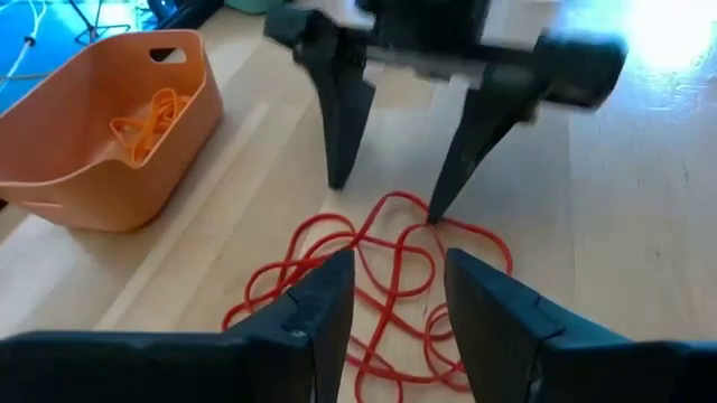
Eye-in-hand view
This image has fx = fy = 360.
(1) Give me the depth of the surface at (673, 127).
Solution: 22.0 centimeters
(2) Give me the depth of the surface at (397, 268).
Solution: 18.7 centimeters
(3) Give me the depth of the surface at (301, 244).
Solution: 20.5 centimeters
(4) Give me the depth of the surface at (118, 85).
Solution: 29.0 centimeters
